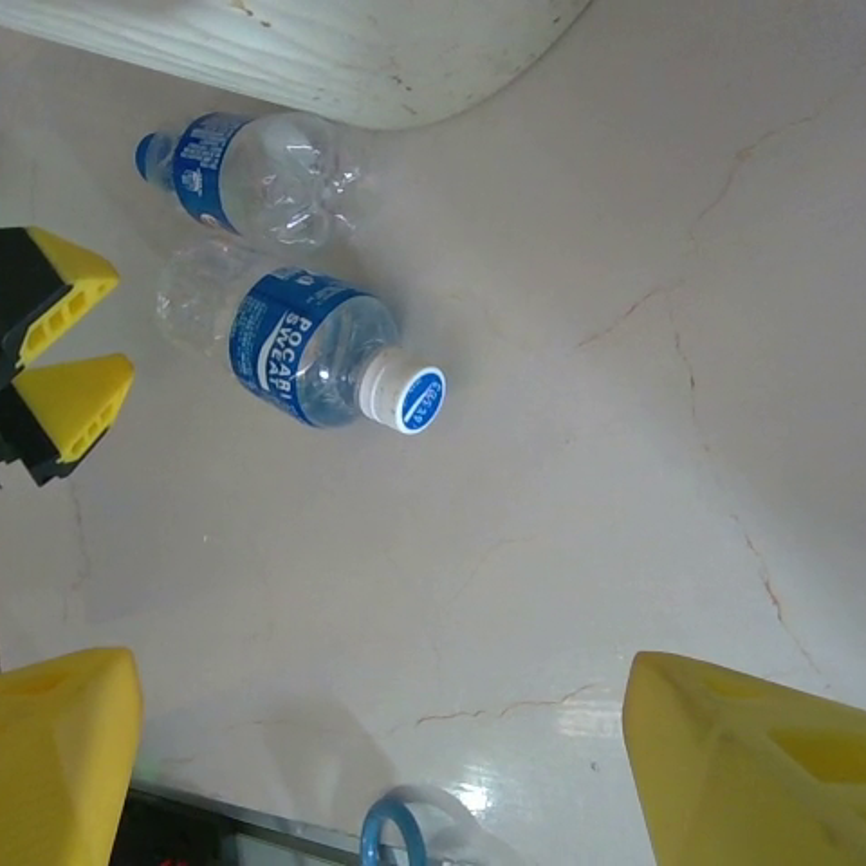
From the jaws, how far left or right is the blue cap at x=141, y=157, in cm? 13.3 cm to the left
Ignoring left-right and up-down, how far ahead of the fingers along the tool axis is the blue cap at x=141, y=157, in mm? ~345 mm
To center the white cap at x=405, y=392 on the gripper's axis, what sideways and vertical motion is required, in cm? 0.9 cm to the right, 3.6 cm down
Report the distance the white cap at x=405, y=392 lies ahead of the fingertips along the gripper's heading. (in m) ~0.181 m
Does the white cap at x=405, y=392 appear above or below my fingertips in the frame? above
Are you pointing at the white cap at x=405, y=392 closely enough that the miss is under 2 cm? no
